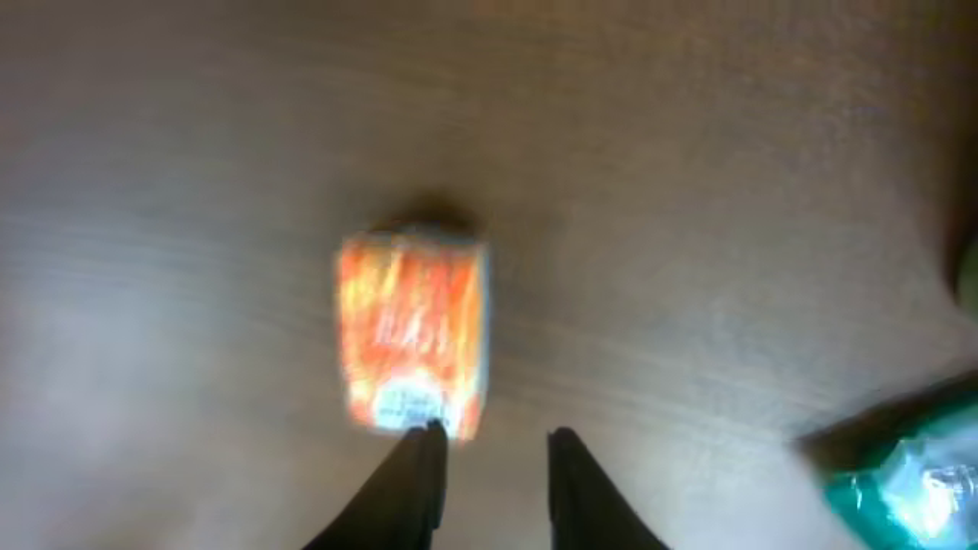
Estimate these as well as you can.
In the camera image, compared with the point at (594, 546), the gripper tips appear higher.
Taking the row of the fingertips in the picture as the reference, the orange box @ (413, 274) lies above it.
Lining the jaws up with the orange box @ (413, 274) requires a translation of 2.3 centimetres left and 0.6 centimetres up.
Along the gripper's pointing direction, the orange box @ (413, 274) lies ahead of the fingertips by 7.0 centimetres.
